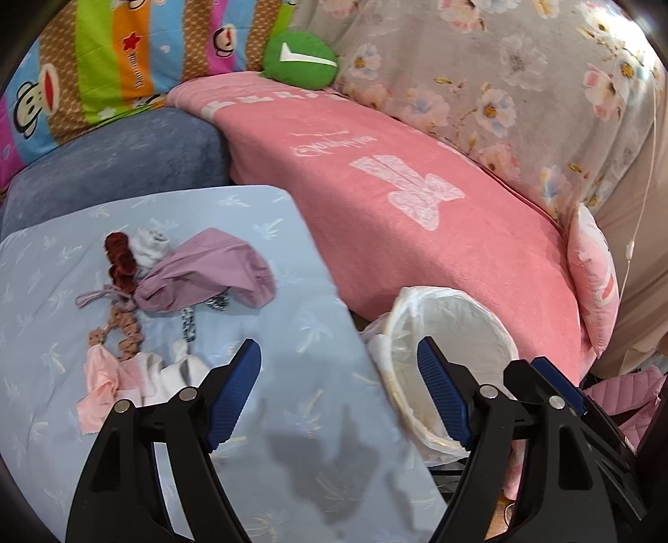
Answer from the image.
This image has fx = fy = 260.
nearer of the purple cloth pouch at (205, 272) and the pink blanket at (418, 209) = The purple cloth pouch.
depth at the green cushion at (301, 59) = 82.7 cm.
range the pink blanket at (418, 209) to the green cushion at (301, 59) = 95.5 cm.
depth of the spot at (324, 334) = 29.0 cm.
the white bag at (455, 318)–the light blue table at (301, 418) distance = 31.0 cm.
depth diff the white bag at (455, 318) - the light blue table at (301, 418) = 19.0 cm.
